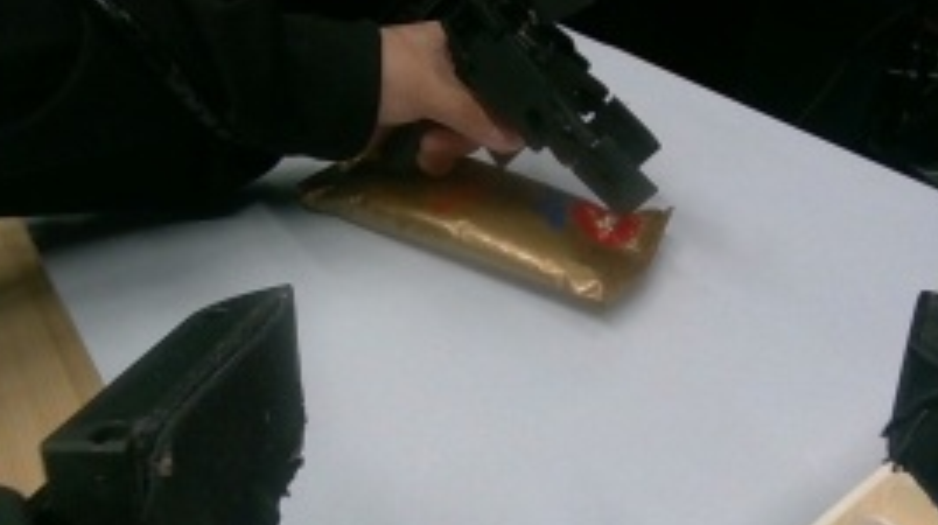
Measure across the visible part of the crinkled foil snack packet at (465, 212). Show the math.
Actual size ~ 20.1 cm
Edges: (315, 174), (651, 261)
Apparent size = sqrt((651 - 315)**2 + (261 - 174)**2) = 347 px
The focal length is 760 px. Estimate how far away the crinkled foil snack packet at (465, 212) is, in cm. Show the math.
Distance = focal length * actual size / apparent size = 760 * 20.1 / 347 = 44.0 cm
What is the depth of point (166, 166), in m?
0.388
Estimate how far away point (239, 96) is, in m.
0.363
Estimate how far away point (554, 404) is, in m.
0.328
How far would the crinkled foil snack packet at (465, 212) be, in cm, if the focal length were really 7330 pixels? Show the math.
Distance = focal length * actual size / apparent size = 7330 * 20.1 / 347 = 424.6 cm
